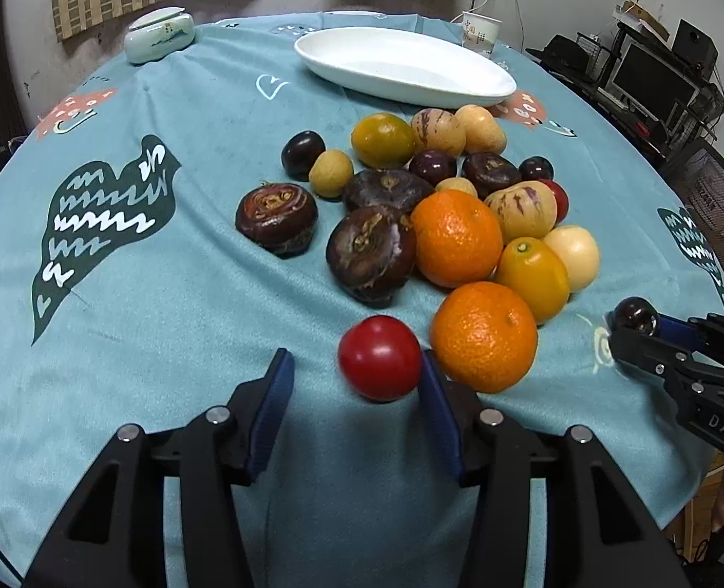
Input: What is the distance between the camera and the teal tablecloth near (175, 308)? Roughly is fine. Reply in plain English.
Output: 5 inches.
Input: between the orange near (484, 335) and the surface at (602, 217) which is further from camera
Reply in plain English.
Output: It's the surface at (602, 217).
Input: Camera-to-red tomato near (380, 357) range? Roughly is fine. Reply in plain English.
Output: I'd estimate 4 inches.
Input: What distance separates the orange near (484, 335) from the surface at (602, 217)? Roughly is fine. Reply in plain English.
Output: Somewhere around 8 inches.
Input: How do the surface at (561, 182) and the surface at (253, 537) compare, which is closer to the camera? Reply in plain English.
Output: The surface at (253, 537) is closer.
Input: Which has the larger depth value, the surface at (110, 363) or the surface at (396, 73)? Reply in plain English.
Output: The more distant is the surface at (396, 73).
